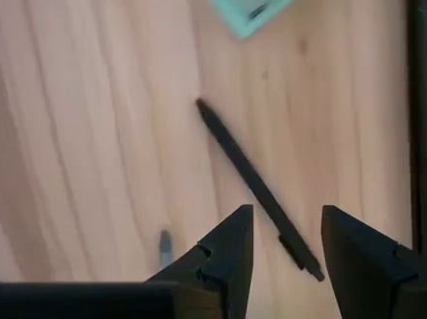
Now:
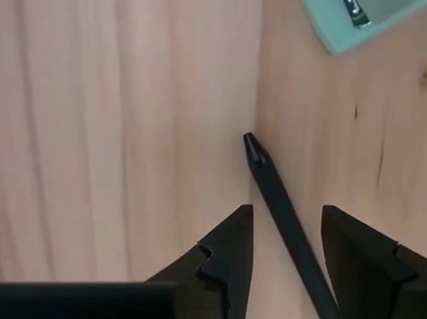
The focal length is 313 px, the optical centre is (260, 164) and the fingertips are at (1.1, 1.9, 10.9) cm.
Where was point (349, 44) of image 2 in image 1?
[248, 31]
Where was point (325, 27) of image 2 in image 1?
[232, 22]
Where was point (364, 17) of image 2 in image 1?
[253, 13]
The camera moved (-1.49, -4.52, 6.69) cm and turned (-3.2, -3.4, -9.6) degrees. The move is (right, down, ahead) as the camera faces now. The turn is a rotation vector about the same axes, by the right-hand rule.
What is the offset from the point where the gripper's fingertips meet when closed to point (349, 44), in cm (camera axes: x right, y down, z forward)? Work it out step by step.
In image 1: (248, 31)
Lens distortion: small
Without the rotation = (248, 31) rotated by (3.2, 3.4, 9.6) degrees = (291, 11)
Shift in x = 291 - 349 = -58 px
Pixels from centre = 291 - 260 = 31 px
Depth = (focal length * move right - pixels from centre * move ahead) / shift = (313 * (-1.49) - 31 * 6.69) / (-58) = (-466.37 - 207.39) / (-58) = -673.76 / (-58) = 11.6 cm
Right of the camera = (x - centre x) * depth / focal length = (349 - 260) * 11.6 / 313 = 3.3 cm
Down from the camera = (y - centre y) * depth / focal length = (44 - 164) * 11.6 / 313 = -4.4 cm
Offset = (right, down, depth) - fingertips = (3.3, -4.4, 11.6) - (1.1, 1.9, 10.9) = (2.2, -6.3, 0.7) cm
If I closed now, would that point be between the fingertips? no
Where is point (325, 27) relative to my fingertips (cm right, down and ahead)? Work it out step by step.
In image 1: (232, 22)
Lens distortion: small
Without the rotation = (232, 22) rotated by (3.2, 3.4, 9.6) degrees = (276, -1)
Shift in x = 276 - 325 = -49 px
Pixels from centre = 276 - 260 = 16 px
Depth = (focal length * move right - pixels from centre * move ahead) / shift = (313 * (-1.49) - 16 * 6.69) / (-49) = (-466.37 - 107.04) / (-49) = -573.41 / (-49) = 11.7 cm
Right of the camera = (x - centre x) * depth / focal length = (325 - 260) * 11.7 / 313 = 2.4 cm
Down from the camera = (y - centre y) * depth / focal length = (27 - 164) * 11.7 / 313 = -5.1 cm
Offset = (right, down, depth) - fingertips = (2.4, -5.1, 11.7) - (1.1, 1.9, 10.9) = (1.3, -7.0, 0.8) cm
If I closed now, would that point be between the fingertips? no
